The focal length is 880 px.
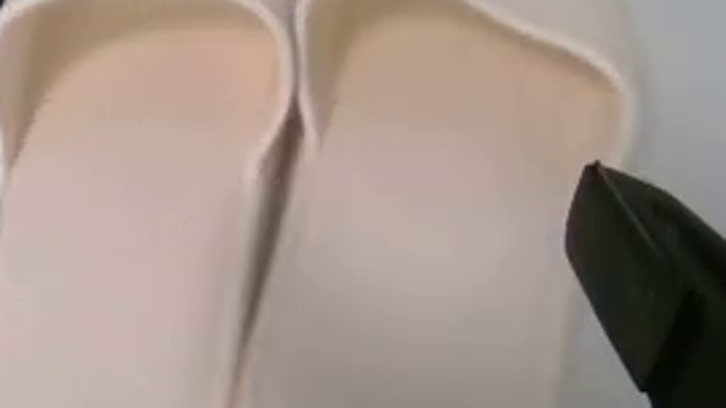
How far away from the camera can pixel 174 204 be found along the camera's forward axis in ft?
0.852

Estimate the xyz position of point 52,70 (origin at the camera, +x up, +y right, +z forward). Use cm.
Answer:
(4.4, -10.1, 27.3)

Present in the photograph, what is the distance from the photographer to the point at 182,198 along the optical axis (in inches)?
10.27

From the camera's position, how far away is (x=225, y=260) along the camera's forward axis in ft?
0.824

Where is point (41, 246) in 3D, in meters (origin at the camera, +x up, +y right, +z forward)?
(-0.013, -0.097, 0.249)

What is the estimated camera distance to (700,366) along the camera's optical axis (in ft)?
0.337

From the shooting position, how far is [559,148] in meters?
0.290

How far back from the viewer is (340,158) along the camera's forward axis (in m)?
0.279

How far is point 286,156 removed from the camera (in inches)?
10.93

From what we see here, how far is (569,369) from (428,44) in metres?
0.112

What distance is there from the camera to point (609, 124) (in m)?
0.293

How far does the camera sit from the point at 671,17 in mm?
365

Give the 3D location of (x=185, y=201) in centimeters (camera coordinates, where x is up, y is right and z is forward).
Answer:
(0.1, -5.4, 26.0)

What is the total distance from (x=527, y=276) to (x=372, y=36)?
9.3 centimetres
